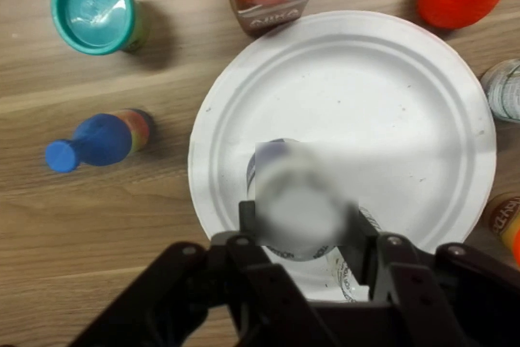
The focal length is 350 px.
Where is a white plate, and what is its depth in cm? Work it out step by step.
Location: (350, 80)
Opposite edges: (196, 118), (494, 137)
Apparent span = sqrt((494 - 196)^2 + (137 - 118)^2) = 299 px
True span ≈ 20.7 cm
Distance = focal length * true span / apparent span = 350 * 20.7 / 299 = 24.2 cm
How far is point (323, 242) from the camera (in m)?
0.153
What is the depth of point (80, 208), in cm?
31.0
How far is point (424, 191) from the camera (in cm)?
27.4
